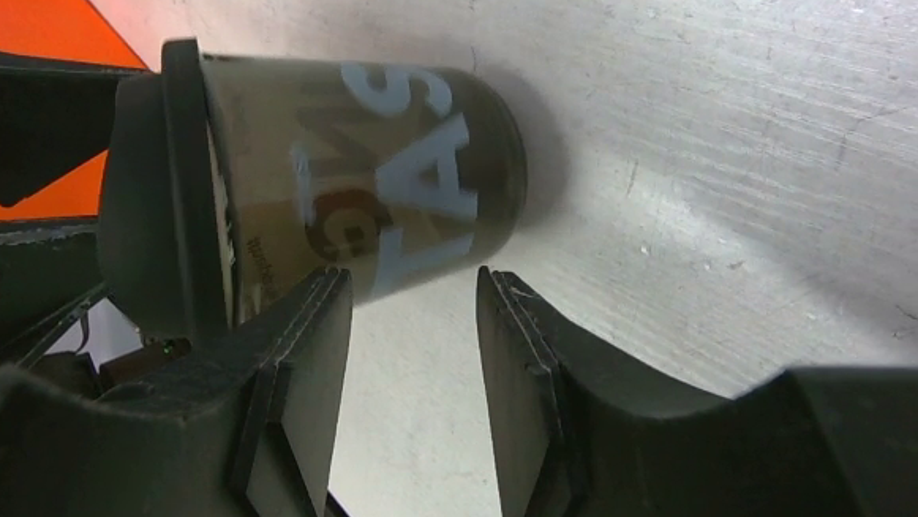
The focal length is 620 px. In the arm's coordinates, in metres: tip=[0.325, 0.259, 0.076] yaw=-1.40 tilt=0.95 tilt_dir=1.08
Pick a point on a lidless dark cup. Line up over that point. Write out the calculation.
Lidless dark cup: pixel (258, 173)
Spot straight below the gripper: (573, 189)
Gap right in the image ≈ -0.016 m
Gap up in the image ≈ 0.024 m
Image right, in the arm's axes = (cos(yaw), sin(yaw)) = (cos(-1.40), sin(-1.40)) = (0.170, -0.985)
Image up, in the arm's axes = (-sin(yaw), cos(yaw)) = (0.985, 0.170)
Move = gap right × image right + gap up × image up = -0.016 × (0.170, -0.985) + 0.024 × (0.985, 0.170) = (0.021, 0.020) m
New position = tip + move = (0.325, 0.259) + (0.021, 0.020) = (0.346, 0.279) m
Distance to move = √(0.021² + 0.020²) = 0.029 m
Lined up before the move (within 0.02 m)? 0.029 ≥ 0.02, so no
